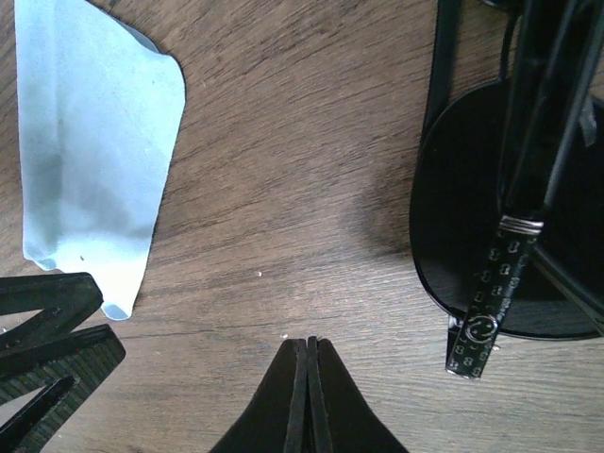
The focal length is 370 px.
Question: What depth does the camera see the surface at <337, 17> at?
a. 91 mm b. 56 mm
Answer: a. 91 mm

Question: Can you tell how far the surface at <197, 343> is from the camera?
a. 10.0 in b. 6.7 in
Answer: b. 6.7 in

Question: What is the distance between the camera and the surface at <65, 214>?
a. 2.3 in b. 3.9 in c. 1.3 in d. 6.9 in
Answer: d. 6.9 in

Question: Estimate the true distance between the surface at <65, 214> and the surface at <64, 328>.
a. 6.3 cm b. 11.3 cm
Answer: a. 6.3 cm

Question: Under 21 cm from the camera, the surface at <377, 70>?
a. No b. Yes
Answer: b. Yes

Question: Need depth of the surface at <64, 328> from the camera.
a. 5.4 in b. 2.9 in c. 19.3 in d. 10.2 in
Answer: a. 5.4 in

